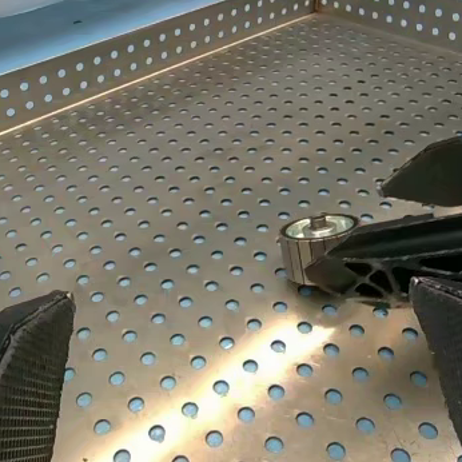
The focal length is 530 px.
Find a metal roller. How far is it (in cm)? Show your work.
Location: (307, 237)
Edges: (286, 270), (329, 213)
Size in the image = sqrt((329 - 286)^2 + (270 - 213)^2) = 71 px
True size ≈ 3.6 cm
Depth = focal length * true size / size in the image = 530 * 3.6 / 71 = 26.9 cm
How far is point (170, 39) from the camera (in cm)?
48.3
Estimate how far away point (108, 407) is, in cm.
23.1
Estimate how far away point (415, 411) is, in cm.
21.6
